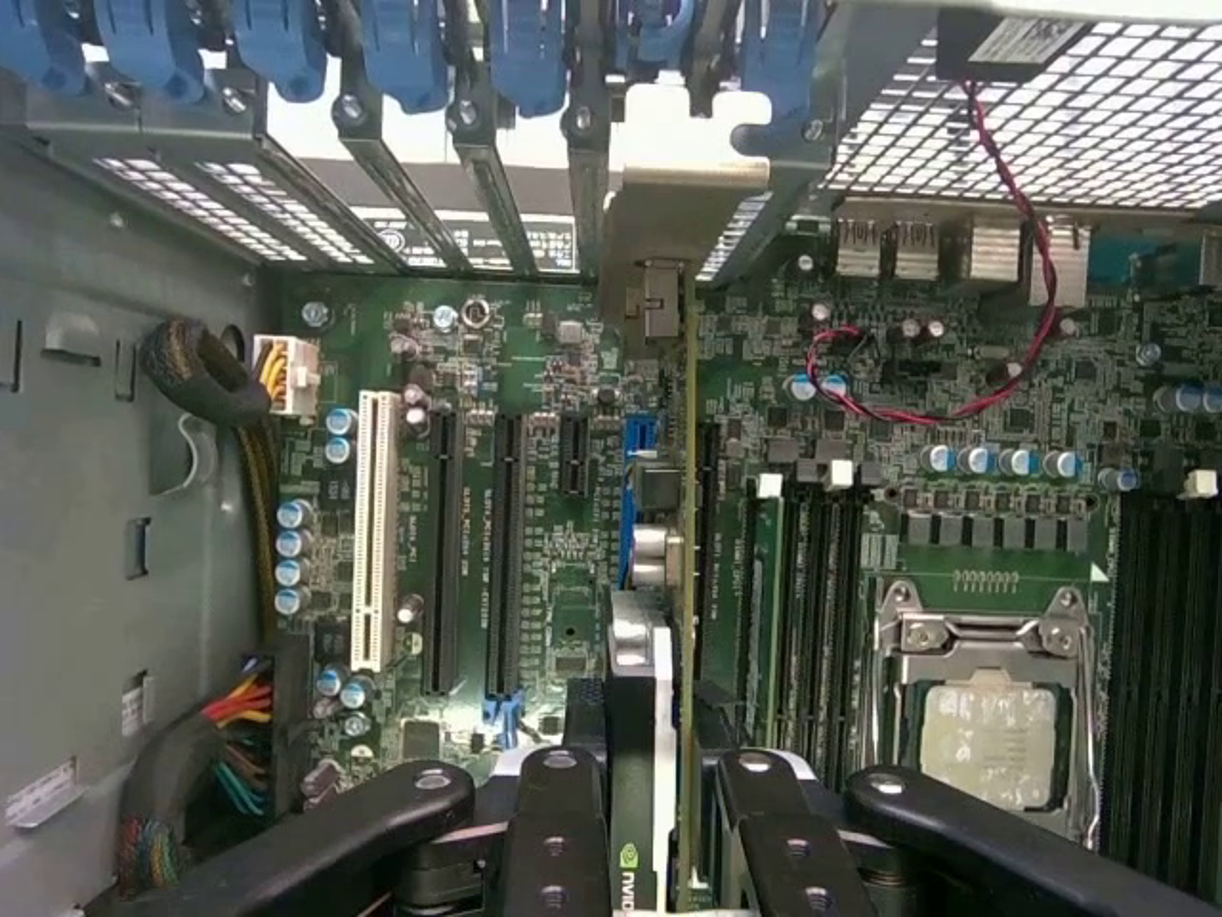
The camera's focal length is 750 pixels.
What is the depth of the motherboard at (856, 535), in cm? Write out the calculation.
Physical size ~ 30.3 cm
Endpoints: (282, 481), (1208, 569)
Size in pixels = sqrt((1208 - 282)**2 + (569 - 481)**2) = 930 px
Distance = focal length * physical size / size in pixels = 750 * 30.3 / 930 = 24.4 cm
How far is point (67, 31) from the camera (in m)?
0.12
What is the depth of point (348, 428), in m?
0.24
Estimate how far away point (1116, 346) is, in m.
0.24
